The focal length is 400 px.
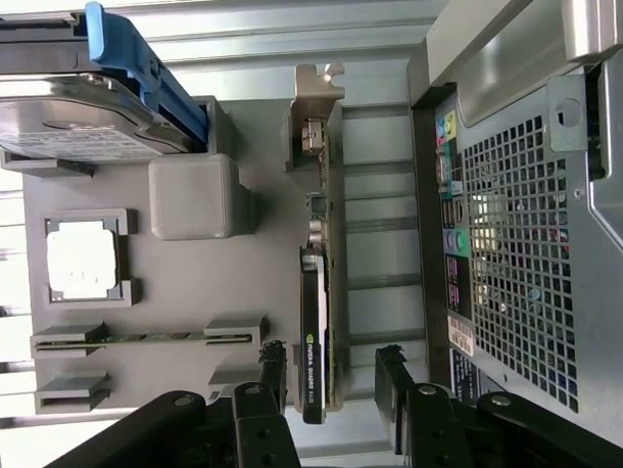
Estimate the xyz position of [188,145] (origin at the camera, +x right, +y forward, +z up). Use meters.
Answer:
(-0.069, 0.226, 0.050)

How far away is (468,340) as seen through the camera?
0.786 ft

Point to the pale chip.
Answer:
[82,266]

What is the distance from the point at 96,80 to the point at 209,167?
0.045 m

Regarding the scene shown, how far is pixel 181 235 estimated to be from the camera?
0.136 m

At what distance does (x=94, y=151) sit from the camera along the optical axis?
22.0 cm

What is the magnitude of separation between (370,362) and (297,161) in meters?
0.150

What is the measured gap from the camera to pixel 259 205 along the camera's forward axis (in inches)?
10.90

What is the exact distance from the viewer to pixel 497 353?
0.667 ft

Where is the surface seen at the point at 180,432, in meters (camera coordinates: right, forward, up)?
(-0.030, 0.091, -0.046)

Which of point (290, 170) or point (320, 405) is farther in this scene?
point (290, 170)

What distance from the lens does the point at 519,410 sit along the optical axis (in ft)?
0.311

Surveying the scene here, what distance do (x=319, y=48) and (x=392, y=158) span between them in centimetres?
9.2

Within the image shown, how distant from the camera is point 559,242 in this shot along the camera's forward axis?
0.146 meters

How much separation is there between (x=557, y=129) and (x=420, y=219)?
0.140 meters

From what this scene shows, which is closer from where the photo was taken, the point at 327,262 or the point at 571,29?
the point at 571,29

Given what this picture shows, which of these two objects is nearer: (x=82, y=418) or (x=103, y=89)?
(x=103, y=89)

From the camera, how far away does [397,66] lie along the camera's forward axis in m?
0.281
